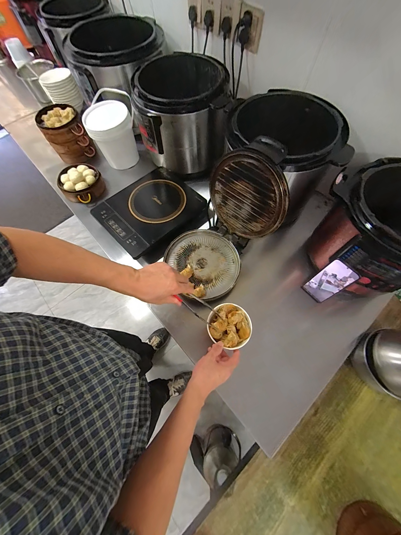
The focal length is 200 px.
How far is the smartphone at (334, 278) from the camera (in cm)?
57.6
